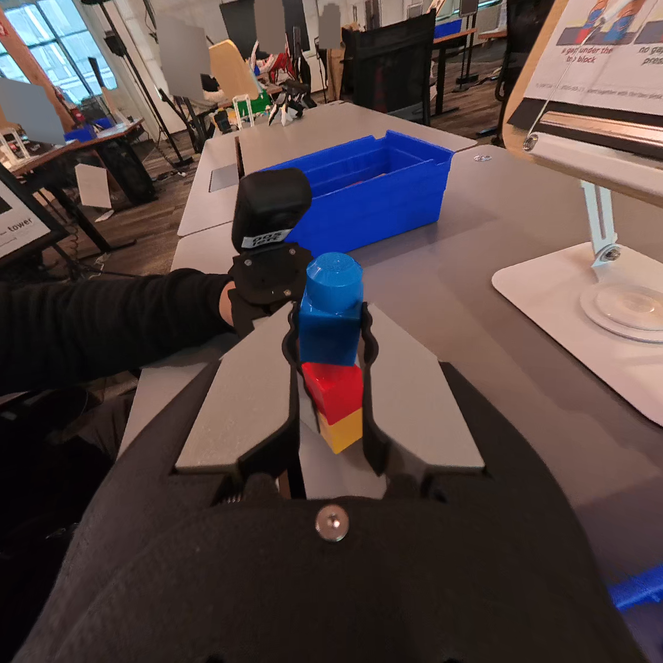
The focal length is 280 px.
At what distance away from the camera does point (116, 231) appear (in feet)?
10.001

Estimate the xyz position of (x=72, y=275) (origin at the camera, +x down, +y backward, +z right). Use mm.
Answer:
(-349, -1730, -1610)

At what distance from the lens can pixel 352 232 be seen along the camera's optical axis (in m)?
0.427

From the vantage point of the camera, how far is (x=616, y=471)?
194 millimetres

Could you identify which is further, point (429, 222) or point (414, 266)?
point (429, 222)

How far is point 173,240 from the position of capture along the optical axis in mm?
2586

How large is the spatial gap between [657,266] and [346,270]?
15.77 inches

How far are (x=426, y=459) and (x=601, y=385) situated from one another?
10.60 inches

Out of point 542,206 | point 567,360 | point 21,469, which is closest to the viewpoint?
point 567,360

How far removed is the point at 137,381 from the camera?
142.6cm

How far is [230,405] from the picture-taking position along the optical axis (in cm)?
7.7

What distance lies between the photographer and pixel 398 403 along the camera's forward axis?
0.257 ft

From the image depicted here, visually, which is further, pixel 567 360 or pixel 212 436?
pixel 567 360

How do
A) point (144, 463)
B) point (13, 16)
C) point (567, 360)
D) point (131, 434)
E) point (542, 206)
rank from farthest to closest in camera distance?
point (13, 16) → point (542, 206) → point (131, 434) → point (567, 360) → point (144, 463)

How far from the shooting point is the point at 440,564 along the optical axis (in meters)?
0.045

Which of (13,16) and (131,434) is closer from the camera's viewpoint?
(131,434)

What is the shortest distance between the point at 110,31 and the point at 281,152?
5.535 meters

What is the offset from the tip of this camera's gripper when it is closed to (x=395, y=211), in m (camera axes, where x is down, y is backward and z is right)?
(-0.168, -0.271, 0.098)

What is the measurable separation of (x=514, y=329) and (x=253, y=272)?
0.876 feet

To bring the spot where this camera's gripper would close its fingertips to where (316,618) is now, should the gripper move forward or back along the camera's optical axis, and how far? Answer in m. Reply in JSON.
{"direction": "back", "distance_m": 0.113}

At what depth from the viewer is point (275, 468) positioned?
0.234 ft

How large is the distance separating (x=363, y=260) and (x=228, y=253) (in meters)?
0.272

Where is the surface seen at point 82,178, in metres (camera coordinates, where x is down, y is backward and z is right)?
(-1.681, -3.061, -2.742)

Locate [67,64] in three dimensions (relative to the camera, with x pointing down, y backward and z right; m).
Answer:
(-4.010, -4.170, -3.958)

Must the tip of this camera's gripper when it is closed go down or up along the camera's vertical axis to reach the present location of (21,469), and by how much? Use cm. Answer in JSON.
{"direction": "down", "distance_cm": 18.3}

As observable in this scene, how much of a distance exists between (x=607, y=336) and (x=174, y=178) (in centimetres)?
523.7

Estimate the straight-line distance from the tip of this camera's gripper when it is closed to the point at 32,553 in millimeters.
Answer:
432
